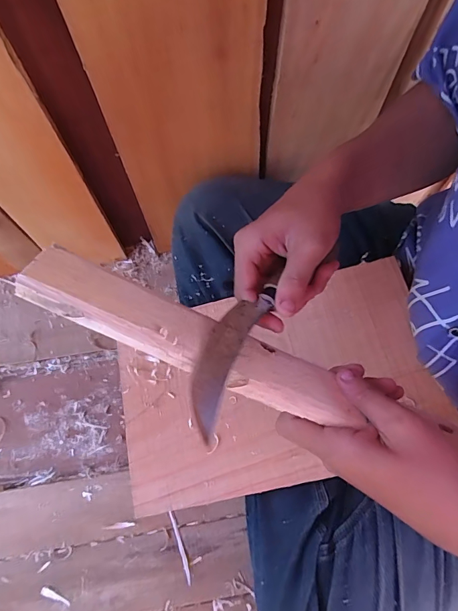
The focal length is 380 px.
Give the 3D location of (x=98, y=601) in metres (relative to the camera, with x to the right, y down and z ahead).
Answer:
(-0.172, 0.390, 0.505)

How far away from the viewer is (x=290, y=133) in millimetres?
458

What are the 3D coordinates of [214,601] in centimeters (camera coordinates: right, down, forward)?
(-1.9, 39.1, 50.7)

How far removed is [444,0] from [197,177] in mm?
298

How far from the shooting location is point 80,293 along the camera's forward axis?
0.788ft

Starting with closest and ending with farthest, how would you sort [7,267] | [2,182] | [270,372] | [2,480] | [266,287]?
[270,372], [266,287], [2,182], [2,480], [7,267]

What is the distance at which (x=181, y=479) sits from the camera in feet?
1.27

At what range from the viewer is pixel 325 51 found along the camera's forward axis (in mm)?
369

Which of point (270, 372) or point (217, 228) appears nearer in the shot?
point (270, 372)

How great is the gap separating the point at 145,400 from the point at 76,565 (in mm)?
292

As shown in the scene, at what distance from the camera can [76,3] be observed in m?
0.29

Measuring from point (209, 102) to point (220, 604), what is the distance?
0.61 metres

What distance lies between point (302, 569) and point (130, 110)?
0.46 meters

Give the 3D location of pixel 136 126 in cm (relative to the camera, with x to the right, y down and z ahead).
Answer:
(-9.7, -18.7, 40.3)

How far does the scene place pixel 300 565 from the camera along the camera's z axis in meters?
0.33

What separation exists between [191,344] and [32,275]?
0.10m

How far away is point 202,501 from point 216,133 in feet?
1.27

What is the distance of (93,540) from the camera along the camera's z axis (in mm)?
530

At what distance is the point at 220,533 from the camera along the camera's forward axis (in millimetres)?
534

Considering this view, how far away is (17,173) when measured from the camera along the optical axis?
433mm

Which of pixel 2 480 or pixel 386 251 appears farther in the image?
pixel 2 480

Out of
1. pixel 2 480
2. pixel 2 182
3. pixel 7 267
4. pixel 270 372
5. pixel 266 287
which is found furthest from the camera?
pixel 7 267

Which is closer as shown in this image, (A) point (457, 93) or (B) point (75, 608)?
(A) point (457, 93)
